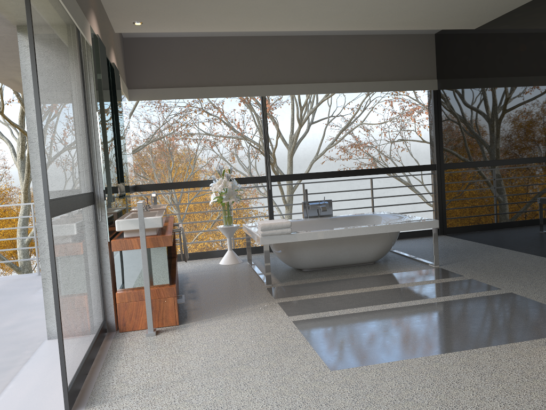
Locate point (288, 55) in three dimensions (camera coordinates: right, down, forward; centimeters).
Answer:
(21, -201, 658)

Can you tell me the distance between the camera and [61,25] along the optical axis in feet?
15.0

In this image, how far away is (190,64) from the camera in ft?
20.8

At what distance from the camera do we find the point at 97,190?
3.56 meters

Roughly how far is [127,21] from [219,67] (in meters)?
1.70

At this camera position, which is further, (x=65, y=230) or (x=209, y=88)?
(x=209, y=88)

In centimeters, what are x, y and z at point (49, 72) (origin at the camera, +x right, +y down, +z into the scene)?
(-202, -115, 427)

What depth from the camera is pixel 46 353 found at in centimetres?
327

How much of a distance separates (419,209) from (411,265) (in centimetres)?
400

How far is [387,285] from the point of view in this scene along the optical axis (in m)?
4.45

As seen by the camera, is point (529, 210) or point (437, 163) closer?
point (529, 210)

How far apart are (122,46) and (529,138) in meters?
4.98

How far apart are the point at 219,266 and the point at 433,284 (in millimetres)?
2659

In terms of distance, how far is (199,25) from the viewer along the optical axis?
5170mm

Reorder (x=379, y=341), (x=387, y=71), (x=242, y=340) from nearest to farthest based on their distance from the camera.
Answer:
(x=379, y=341) → (x=242, y=340) → (x=387, y=71)

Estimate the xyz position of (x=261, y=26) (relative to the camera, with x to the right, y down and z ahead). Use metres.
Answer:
(-0.13, -1.97, 5.38)

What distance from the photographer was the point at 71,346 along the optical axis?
356cm

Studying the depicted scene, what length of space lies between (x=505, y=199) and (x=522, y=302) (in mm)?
2389

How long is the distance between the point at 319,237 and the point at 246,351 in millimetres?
1967

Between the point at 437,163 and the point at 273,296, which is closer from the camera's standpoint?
the point at 273,296

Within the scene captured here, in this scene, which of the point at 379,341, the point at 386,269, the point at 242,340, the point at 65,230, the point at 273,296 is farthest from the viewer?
the point at 386,269

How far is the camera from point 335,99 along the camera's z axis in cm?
872

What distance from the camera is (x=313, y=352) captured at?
2.96m
